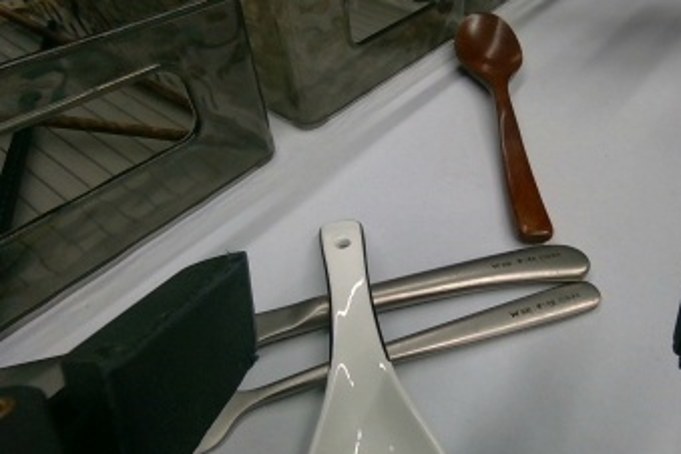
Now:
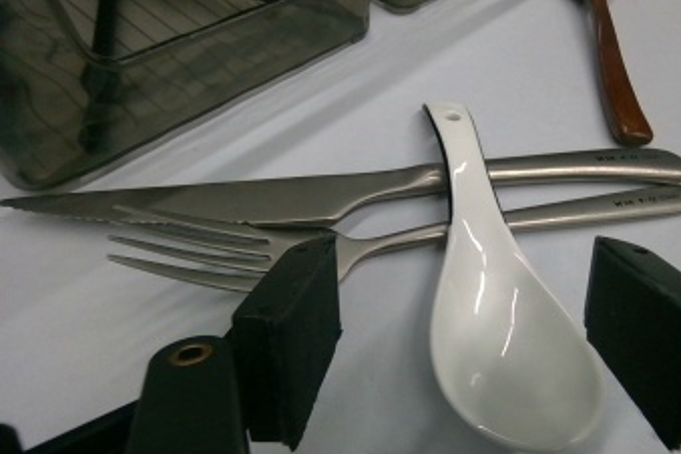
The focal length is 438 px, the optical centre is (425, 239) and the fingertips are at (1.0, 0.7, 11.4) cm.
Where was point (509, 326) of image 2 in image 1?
out of view
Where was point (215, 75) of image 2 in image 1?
[114, 225]
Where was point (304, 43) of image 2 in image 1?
[208, 176]
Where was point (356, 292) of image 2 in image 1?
[239, 451]
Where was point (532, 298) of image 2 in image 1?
[409, 445]
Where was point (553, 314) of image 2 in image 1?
out of view
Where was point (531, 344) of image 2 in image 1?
out of view
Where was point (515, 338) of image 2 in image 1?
out of view
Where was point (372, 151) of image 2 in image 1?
[268, 285]
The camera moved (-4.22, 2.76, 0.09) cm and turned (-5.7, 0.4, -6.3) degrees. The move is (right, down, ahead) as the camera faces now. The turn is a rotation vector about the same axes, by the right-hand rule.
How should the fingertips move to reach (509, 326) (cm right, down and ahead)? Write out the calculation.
Match in image 1: out of view, so can't triangulate
Depth by eye ≈ 12.5 cm
Right of the camera = (x - centre x) · depth / focal length = (509 - 425) · 12.5 / 438 = 2.4 cm
Down from the camera = (y - centre y) · depth / focal length = (326 - 239) · 12.5 / 438 = 2.5 cm
From the fingertips = (right, down, depth) - fingertips = (2.4, 2.5, 12.5) - (1.0, 0.7, 11.4) = (1.4, 1.8, 1.1) cm
Would closing now pinch that exact spot? no
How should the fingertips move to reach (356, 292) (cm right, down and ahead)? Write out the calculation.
Match in image 1: (239, 451)
Lens distortion: small
With the camera's turn undone = (239, 451) rotated by (5.7, -0.4, 6.3) degrees = (224, 380)
Shift in x = 224 - 356 = -132 px
Pixels from centre = 224 - 425 = -201 px
Depth = (focal length · move right - pixels from centre · move ahead) / shift = (438 · (-4.22) - (-201) · 0.09) / (-132) = (-1848.36 - (-18.09)) / (-132) = -1830.27 / (-132) = 13.9 cm
Right of the camera = (x - centre x) · depth / focal length = (356 - 425) · 13.9 / 438 = -2.2 cm
Down from the camera = (y - centre y) · depth / focal length = (292 - 239) · 13.9 / 438 = 1.7 cm
From the fingertips = (right, down, depth) - fingertips = (-2.2, 1.7, 13.9) - (1.0, 0.7, 11.4) = (-3.2, 1.0, 2.5) cm
Would closing now pinch that exact spot? no
